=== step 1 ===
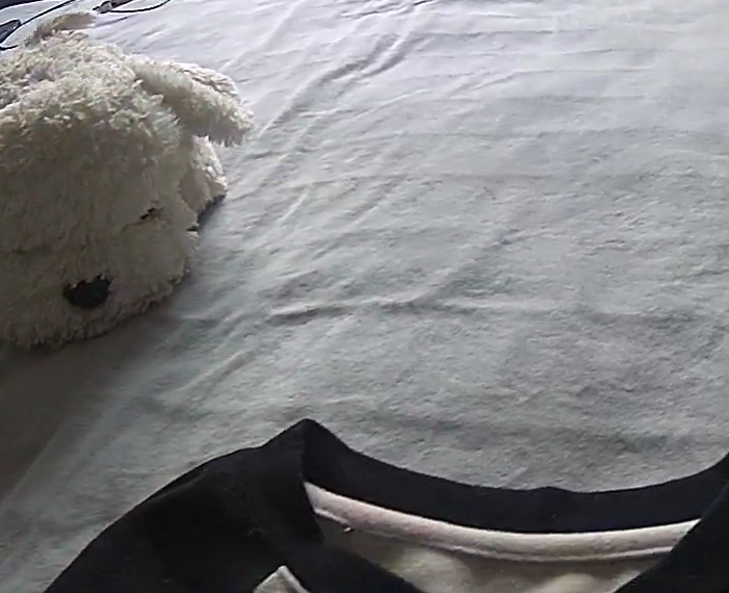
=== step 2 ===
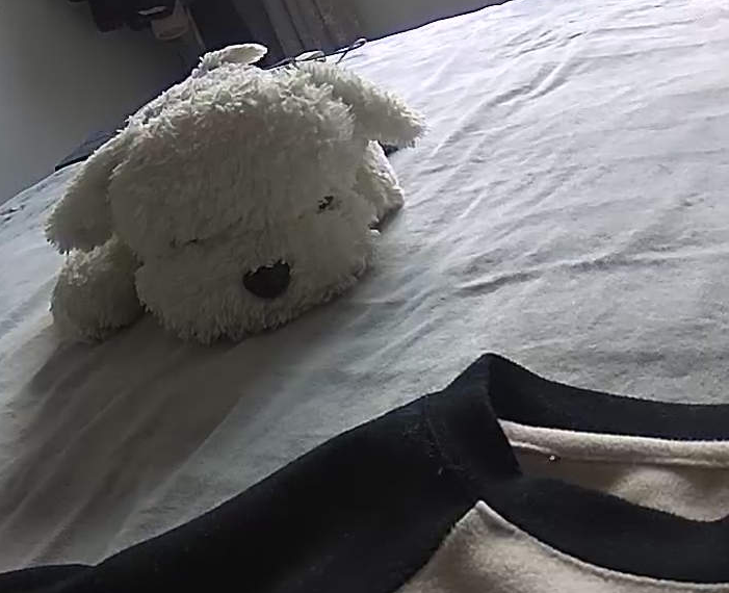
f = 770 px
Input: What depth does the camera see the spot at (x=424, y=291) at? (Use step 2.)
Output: Approx. 12.7 in
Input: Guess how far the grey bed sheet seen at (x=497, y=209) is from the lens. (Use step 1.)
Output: Approx. 14.2 in
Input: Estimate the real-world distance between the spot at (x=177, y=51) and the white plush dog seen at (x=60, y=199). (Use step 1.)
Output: Approx. 20.3 in
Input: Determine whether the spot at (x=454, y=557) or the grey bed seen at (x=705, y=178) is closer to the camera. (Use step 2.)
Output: The spot at (x=454, y=557)
